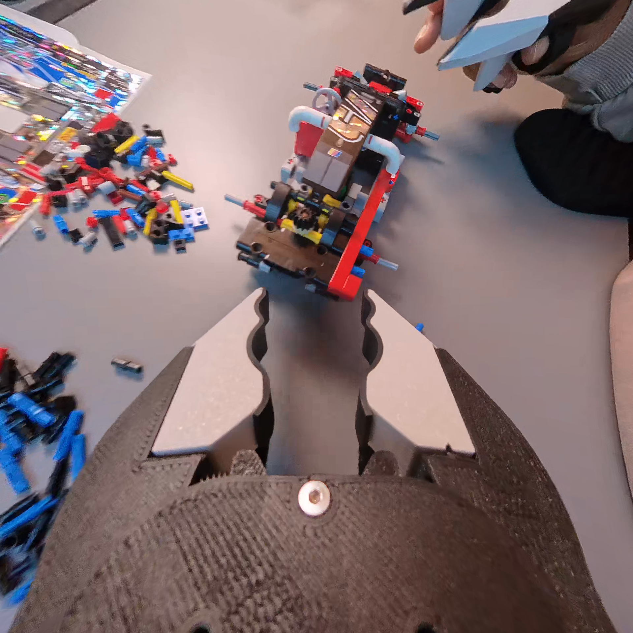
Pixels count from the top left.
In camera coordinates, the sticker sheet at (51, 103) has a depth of 8 inches.
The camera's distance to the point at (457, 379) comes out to 3 inches.
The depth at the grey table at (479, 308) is 8 inches.
